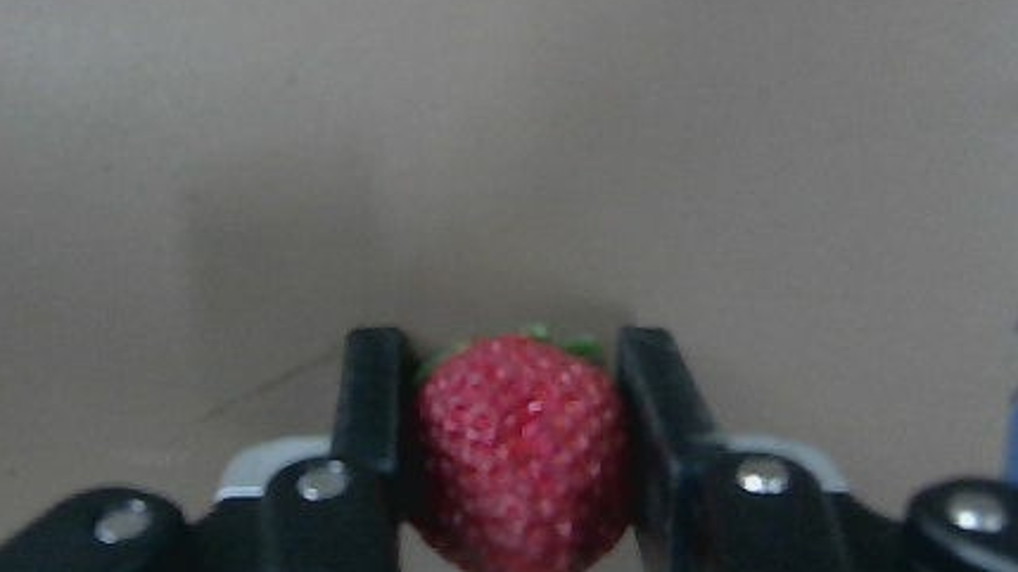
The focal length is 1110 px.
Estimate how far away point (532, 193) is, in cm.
14.7
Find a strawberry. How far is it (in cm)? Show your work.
Pixel: (525, 499)
Endpoints: (423, 466), (627, 466)
Span in pixels = 627 − 423 = 204 px
Physical span ≈ 2.5 cm
Distance from the camera = focal length × physical span / span in pixels = 1110 × 2.5 / 204 = 13.6 cm
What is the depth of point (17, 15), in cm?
13.6
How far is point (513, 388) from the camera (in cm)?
13.7
